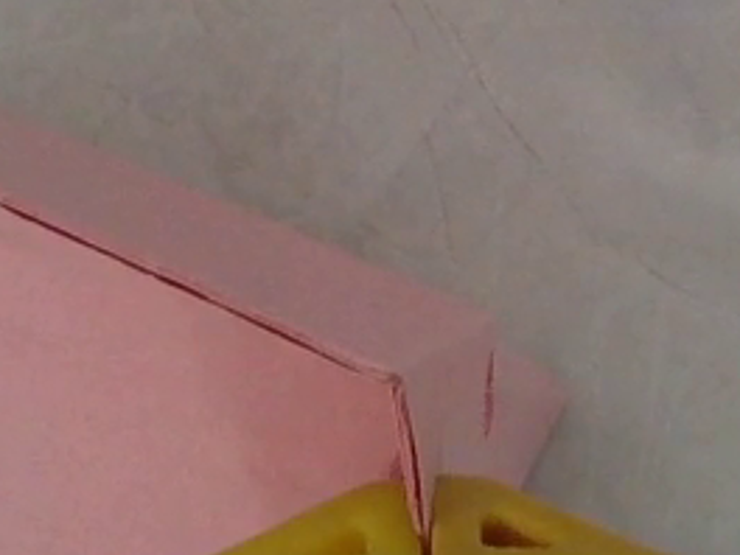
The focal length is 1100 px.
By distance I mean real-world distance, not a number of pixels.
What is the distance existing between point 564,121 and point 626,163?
15 millimetres

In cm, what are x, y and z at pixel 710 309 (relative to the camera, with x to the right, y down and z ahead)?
(6.5, 0.6, 21.0)

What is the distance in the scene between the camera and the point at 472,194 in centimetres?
22.3

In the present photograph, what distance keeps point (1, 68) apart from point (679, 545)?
0.176m

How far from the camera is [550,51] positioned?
0.735 ft

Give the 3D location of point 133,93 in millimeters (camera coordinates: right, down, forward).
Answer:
(-52, -41, 242)

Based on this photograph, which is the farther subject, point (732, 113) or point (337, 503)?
point (732, 113)

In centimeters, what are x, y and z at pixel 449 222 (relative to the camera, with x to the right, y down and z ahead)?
(1.6, -1.1, 22.3)

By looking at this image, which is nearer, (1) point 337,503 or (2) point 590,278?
(1) point 337,503

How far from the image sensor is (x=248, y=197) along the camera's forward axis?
0.233 metres

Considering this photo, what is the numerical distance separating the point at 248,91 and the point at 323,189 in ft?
0.093

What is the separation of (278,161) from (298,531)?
155 millimetres

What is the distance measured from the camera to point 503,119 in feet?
0.734

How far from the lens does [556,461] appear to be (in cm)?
21.2

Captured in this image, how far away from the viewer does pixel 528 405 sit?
0.211 metres

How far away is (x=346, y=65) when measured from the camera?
23.3 centimetres

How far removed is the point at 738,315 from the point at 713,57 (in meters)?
0.052

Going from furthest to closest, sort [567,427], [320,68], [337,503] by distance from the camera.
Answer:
[320,68]
[567,427]
[337,503]

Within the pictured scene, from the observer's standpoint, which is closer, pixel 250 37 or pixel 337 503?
pixel 337 503

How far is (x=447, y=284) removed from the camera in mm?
221

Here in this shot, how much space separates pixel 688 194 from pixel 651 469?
5.3cm

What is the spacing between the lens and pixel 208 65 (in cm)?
23.9

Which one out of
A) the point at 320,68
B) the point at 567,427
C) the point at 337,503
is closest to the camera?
the point at 337,503
